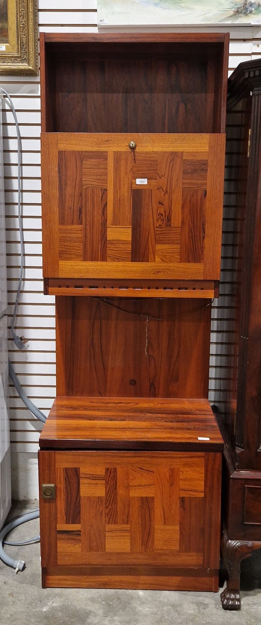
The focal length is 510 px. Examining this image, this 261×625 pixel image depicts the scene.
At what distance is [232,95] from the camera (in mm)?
2020

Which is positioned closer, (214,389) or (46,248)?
(46,248)

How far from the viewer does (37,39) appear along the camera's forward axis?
2.29 meters

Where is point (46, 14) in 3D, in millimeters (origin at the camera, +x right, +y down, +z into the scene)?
(-376, -1340, 2279)

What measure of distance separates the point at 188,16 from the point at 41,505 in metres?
2.16

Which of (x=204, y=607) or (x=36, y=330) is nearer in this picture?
(x=204, y=607)

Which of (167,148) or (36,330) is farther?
(36,330)

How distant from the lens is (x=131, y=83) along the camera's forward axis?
2.15m

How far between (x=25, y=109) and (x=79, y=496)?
172 centimetres

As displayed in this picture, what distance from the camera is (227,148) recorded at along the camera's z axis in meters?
2.22

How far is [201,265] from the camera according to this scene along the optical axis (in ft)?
6.53

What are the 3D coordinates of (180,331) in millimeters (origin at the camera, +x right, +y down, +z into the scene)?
(227, 89, 2324)

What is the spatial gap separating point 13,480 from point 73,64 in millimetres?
2027

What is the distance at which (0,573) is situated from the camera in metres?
2.15

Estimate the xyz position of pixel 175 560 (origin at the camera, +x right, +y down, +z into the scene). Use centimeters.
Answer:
(18, 98, 201)

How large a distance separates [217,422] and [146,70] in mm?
1559

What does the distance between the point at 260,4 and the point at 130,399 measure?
185 centimetres

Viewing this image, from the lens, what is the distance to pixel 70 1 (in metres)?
2.26

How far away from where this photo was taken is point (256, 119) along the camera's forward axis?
1.73 m

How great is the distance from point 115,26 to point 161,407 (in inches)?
67.2

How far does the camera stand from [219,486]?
1966 mm
